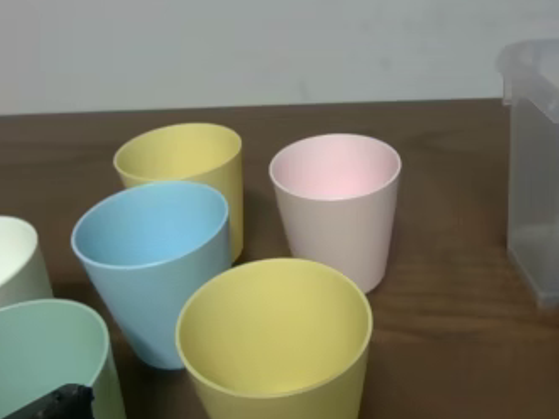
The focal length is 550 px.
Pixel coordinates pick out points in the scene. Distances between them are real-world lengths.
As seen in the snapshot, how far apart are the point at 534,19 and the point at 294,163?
33.9 cm

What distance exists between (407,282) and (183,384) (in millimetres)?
149

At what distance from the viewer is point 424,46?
0.546 metres

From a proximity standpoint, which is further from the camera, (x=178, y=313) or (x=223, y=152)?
(x=223, y=152)

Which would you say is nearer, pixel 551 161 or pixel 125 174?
pixel 551 161

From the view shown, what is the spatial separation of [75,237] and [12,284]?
3.4cm

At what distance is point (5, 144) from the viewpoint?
22.72 inches

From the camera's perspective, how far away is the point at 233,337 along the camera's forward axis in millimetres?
249

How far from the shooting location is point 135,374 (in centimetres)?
31.0

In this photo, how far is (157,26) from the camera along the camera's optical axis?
568 millimetres

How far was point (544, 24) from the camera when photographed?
51.9 cm

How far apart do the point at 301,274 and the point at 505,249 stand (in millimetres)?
192

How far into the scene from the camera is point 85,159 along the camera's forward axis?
0.534m

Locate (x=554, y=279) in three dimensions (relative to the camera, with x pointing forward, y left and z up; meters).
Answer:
(0.305, -0.162, -0.041)

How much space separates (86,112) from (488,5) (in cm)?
43.9

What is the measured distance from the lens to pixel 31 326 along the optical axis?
0.244m

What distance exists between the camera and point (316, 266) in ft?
0.778

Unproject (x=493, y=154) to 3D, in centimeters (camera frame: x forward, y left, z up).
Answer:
(47.3, -19.2, 4.9)

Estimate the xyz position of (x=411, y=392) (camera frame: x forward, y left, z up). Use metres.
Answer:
(0.278, -0.069, -0.095)

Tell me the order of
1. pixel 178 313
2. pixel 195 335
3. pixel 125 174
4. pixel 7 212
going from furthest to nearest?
pixel 7 212 → pixel 125 174 → pixel 178 313 → pixel 195 335

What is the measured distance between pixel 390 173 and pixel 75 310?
0.183 m

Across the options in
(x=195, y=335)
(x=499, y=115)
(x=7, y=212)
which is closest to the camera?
(x=195, y=335)

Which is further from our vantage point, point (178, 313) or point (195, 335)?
point (178, 313)
